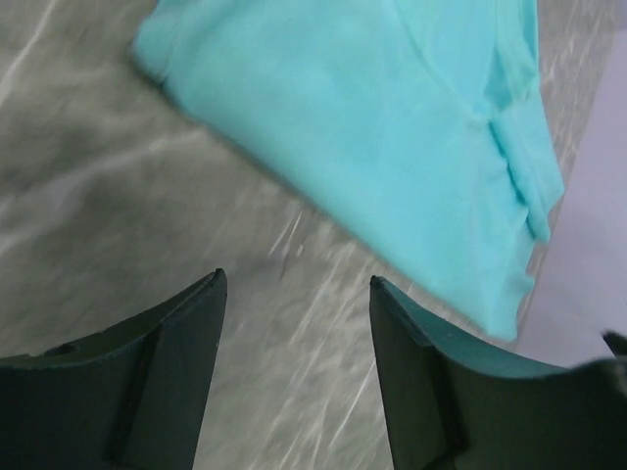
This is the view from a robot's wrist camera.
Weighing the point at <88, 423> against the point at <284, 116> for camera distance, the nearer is the point at <88, 423>.
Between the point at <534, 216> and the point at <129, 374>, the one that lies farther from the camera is the point at <534, 216>.
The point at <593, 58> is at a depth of 0.566 m.
